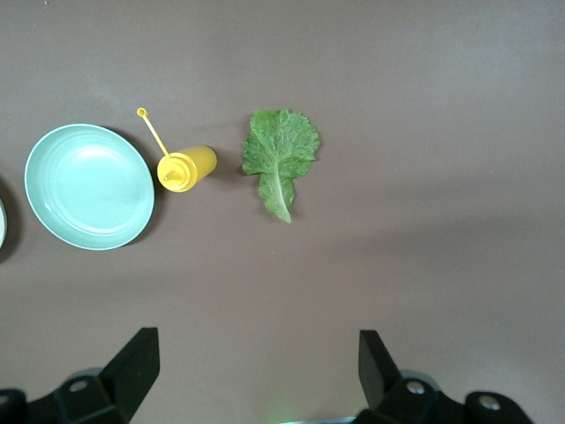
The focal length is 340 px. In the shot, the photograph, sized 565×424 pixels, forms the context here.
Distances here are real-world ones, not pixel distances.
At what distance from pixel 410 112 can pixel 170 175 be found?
0.370m

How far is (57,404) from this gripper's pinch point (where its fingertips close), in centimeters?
8.6

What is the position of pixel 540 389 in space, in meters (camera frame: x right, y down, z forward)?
(0.495, 0.339, 0.656)

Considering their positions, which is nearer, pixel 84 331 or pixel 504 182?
pixel 504 182

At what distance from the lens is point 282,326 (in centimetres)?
61.7

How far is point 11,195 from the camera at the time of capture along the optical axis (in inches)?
21.73

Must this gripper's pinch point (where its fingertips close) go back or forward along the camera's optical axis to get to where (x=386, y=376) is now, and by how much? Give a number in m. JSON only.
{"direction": "back", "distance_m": 0.050}

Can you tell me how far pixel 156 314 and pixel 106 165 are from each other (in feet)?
0.887

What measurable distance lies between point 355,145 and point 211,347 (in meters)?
0.440

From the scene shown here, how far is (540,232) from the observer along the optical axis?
0.577 m

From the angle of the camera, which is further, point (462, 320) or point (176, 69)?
point (462, 320)

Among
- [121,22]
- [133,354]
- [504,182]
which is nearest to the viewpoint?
[133,354]

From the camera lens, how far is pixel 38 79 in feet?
1.670

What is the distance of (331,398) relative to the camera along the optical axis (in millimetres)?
657

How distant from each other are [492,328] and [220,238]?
520mm

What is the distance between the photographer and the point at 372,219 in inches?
22.38

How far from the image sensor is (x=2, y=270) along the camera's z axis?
58.4cm

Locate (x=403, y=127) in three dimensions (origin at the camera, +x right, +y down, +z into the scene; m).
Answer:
(0.186, -0.134, 0.532)

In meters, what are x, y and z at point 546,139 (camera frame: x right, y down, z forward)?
(0.417, -0.118, 0.538)

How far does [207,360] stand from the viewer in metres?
0.633

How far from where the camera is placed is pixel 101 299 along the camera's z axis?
600 mm

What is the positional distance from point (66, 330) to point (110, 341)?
0.081m

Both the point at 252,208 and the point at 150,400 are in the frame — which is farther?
the point at 150,400

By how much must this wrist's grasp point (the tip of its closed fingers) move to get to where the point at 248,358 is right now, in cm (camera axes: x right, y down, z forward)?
(-5.7, 20.9, 46.8)

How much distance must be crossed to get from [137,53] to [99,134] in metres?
0.134

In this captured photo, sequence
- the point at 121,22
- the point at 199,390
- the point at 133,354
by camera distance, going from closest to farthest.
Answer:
1. the point at 133,354
2. the point at 121,22
3. the point at 199,390

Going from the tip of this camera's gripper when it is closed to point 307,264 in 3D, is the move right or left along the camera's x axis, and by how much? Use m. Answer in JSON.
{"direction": "right", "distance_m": 0.050}
